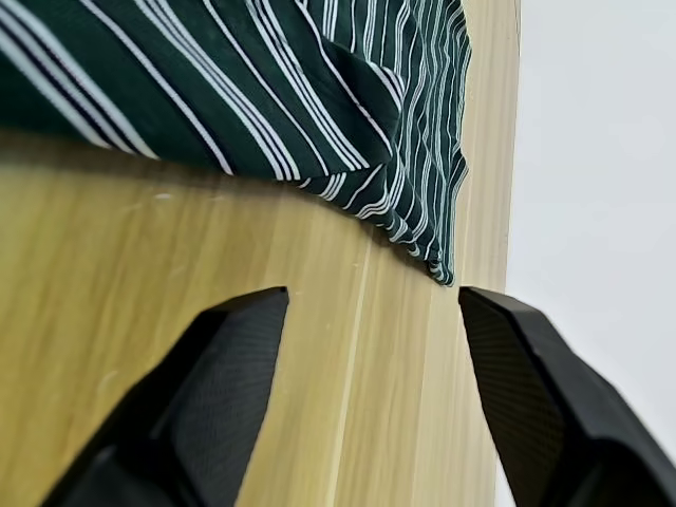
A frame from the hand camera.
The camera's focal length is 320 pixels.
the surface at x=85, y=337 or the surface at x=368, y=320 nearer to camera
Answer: The surface at x=85, y=337
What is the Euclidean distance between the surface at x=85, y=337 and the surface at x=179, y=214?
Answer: Roughly 2.0 inches
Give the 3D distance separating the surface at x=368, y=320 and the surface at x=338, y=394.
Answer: Roughly 2.2 inches
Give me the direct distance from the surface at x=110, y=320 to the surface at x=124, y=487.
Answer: Roughly 2.8 inches
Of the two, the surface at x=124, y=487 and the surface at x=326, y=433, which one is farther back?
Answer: The surface at x=326, y=433
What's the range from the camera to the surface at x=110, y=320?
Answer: Roughly 4.1 inches
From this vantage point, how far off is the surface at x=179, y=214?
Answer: Roughly 4.7 inches
